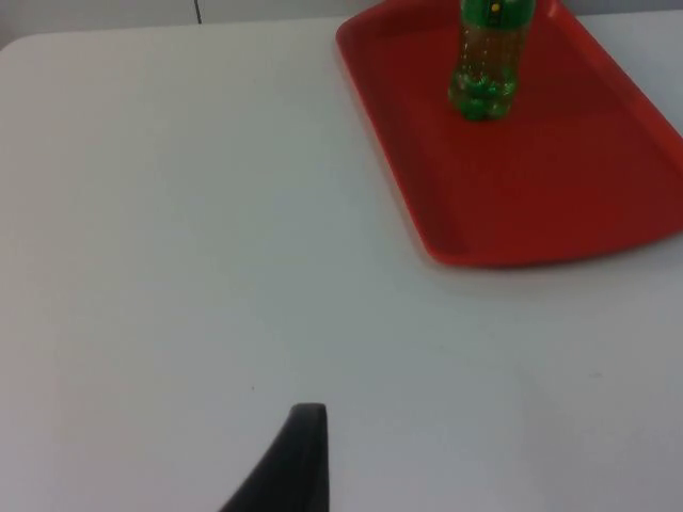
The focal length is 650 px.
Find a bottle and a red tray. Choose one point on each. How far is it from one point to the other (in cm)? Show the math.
Bottle: pixel (494, 26), depth ≈ 53.0 cm
Red tray: pixel (572, 178), depth ≈ 56.4 cm
Gap across the image ≈ 14.0 cm
Depth gap = 56.4 - 53.0 = 3.4 cm
Distance = √(gap across the image² + depth gap²) = √(14.0² + 3.4²) = 14.4 cm
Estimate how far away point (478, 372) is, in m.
0.446
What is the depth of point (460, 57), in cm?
58.2
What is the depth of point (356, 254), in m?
0.514
